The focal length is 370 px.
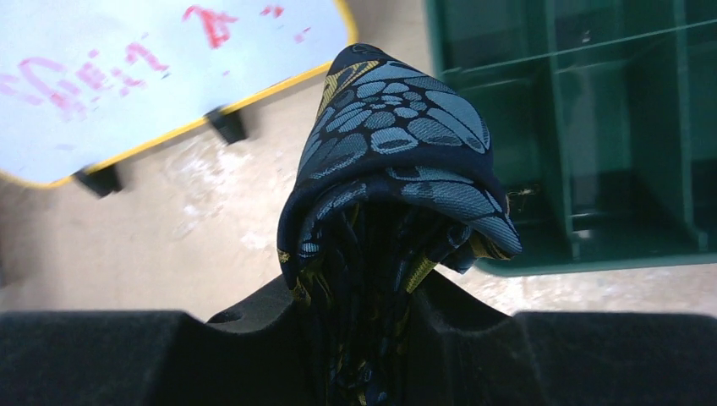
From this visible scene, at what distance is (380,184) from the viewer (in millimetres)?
75

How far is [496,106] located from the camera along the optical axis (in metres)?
0.27

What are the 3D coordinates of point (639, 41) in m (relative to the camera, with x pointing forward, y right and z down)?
(0.198, 0.149, -0.091)

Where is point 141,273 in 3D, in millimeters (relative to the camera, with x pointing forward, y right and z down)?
(373, -230, 66)

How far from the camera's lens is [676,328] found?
0.03 metres

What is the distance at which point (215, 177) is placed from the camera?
0.34m

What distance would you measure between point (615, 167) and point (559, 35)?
100 millimetres

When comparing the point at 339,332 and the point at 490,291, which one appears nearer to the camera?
the point at 339,332

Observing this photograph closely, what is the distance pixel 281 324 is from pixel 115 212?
0.38m

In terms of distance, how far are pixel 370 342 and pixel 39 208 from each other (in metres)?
0.46

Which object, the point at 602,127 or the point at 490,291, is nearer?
the point at 602,127

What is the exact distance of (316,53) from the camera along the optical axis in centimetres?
25.8

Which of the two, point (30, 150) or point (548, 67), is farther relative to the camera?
point (30, 150)

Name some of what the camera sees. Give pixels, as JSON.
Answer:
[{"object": "rolled dark navy tie", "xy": [389, 161]}]

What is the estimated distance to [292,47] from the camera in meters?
0.25

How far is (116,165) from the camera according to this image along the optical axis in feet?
1.17

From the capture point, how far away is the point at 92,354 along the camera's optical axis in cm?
3.1

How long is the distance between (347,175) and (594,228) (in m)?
0.24
